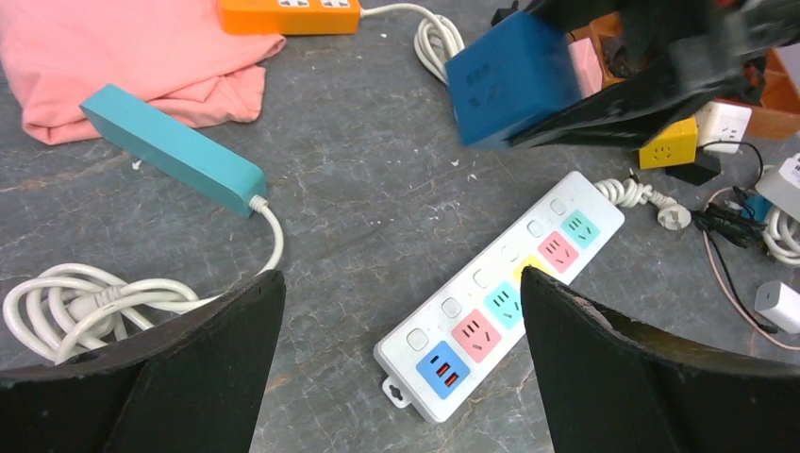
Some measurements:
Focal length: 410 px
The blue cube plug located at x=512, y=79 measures 77 mm across.
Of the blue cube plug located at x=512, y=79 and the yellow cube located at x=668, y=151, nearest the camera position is the blue cube plug.
